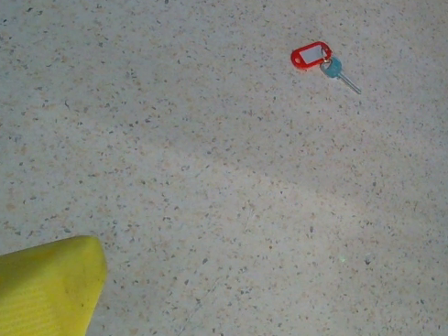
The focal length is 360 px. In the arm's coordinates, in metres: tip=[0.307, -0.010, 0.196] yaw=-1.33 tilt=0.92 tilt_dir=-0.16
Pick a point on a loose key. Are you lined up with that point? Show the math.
Loose key: pixel (334, 69)
Spot straight below the gripper: (159, 252)
Gap right in the image ≈ 0.152 m
Gap up in the image ≈ 0.180 m
Image right, in the arm's axes = (cos(yaw), sin(yaw)) = (cos(-1.33), sin(-1.33)) = (0.238, -0.971)
Image up, in the arm's axes = (-sin(yaw), cos(yaw)) = (0.971, 0.238)
Move = gap right × image right + gap up × image up = 0.152 × (0.238, -0.971) + 0.180 × (0.971, 0.238) = (0.211, -0.105) m
New position = tip + move = (0.307, -0.010) + (0.211, -0.105) = (0.518, -0.115) m
Length of the move = √(0.211² + (-0.105)²) = 0.236 m
Lined up (within 0.02 m)? 0.236 ≥ 0.02, so no
